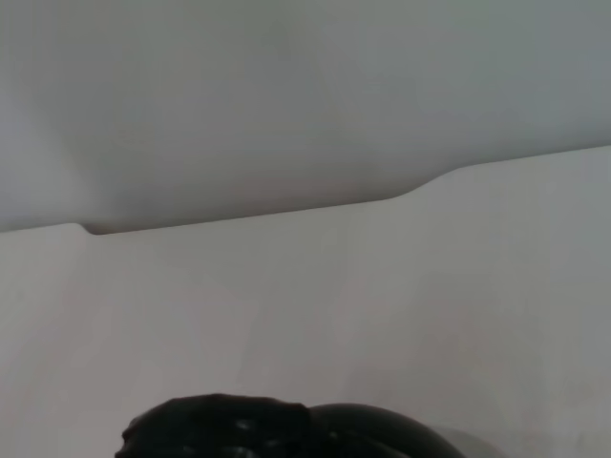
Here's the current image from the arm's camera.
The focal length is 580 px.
Prompt: I need to know which of point (506, 331) and the point at (287, 95) is farther from the camera. Format: JSON
Response: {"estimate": "point at (287, 95)"}

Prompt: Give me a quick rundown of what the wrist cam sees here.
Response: Mostly two plain, pale surfaces, a greyer one above and a slightly warmer off-white one below, meeting along a slanted edge. A dark, glossy, rounded shape pokes in at the bottom, probably part of the gripper. No other distinct objects are in view.

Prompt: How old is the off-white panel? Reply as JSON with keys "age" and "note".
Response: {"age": null, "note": "can't tell the panel's age from a photo"}

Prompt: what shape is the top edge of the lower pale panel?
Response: It's a slanted line with a long, shallow dip cut into it.

